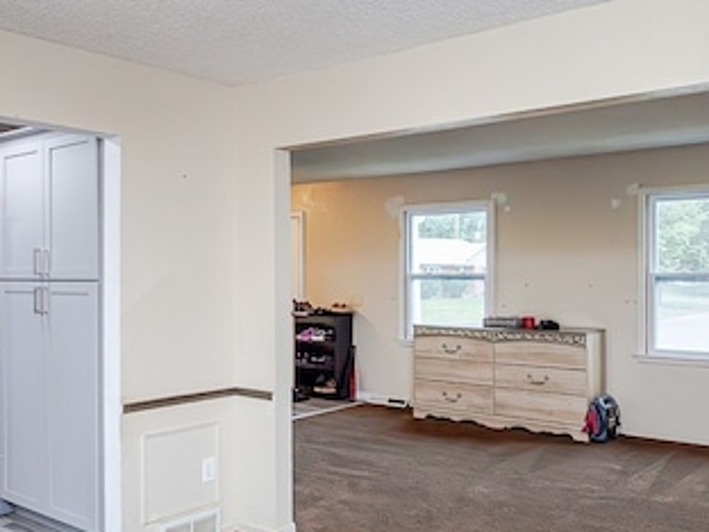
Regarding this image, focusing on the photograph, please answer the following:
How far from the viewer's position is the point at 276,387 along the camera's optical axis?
4.06 m

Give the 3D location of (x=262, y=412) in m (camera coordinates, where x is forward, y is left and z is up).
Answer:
(4.08, 0.49, -0.78)

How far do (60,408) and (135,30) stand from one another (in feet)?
6.47

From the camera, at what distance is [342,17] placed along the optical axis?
10.2 feet

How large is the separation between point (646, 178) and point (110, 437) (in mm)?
4842

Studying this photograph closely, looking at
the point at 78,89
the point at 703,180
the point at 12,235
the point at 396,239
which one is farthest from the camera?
the point at 396,239

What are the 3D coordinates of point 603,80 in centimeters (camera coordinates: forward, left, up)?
(303, -92, 69)

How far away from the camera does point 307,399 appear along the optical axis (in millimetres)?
8425

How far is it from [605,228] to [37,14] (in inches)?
200

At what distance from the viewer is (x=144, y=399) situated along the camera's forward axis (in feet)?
12.2

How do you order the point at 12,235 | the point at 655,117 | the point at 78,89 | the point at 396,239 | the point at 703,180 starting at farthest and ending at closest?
the point at 396,239 → the point at 703,180 → the point at 655,117 → the point at 12,235 → the point at 78,89

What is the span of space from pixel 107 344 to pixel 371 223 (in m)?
4.85

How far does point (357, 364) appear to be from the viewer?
8.38 meters

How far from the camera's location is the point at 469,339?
7.10 meters

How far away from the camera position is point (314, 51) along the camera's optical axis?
357cm

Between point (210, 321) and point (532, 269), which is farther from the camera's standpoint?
point (532, 269)

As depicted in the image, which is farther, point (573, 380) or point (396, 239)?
point (396, 239)

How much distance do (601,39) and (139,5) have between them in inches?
68.1

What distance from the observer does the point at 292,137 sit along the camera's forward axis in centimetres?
400

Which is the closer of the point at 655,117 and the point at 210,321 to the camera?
the point at 210,321

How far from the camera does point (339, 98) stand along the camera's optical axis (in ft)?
12.6

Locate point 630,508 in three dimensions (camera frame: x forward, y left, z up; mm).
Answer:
(4617, -1621, -1432)

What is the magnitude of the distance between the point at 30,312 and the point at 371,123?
2106 millimetres
